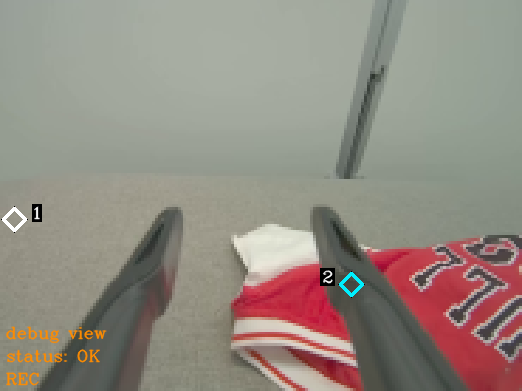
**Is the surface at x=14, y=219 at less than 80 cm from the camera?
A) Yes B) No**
A) Yes

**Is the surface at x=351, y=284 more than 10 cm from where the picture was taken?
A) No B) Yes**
A) No

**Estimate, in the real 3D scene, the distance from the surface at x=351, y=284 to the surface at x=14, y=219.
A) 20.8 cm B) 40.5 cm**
B) 40.5 cm

